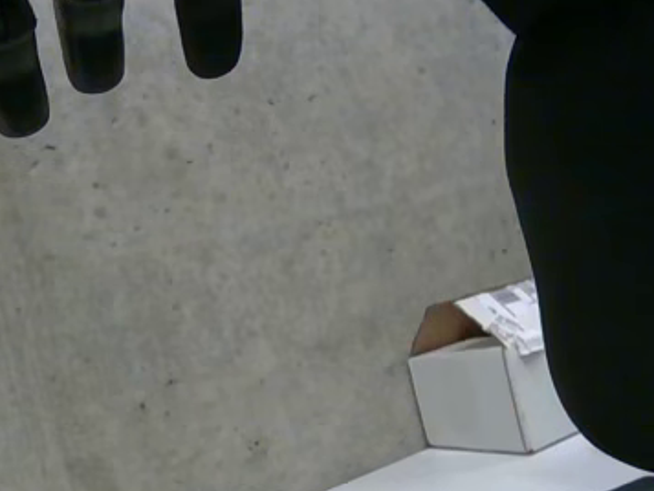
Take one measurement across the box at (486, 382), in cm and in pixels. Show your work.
True span ≈ 16.7 cm
Opposite edges: (464, 299), (505, 451)
Apparent span = √((505 − 464)² + (451 − 299)²) = 157 px
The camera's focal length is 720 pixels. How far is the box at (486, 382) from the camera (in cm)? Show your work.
Distance = focal length × true span ÷ apparent span = 720 × 16.7 ÷ 157 = 76.6 cm
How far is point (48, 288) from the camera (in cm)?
69.7
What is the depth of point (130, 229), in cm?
73.9
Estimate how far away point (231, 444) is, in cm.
76.7
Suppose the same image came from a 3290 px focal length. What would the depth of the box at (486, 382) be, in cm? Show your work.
Distance = focal length × true span ÷ apparent span = 3290 × 16.7 ÷ 157 = 350.0 cm
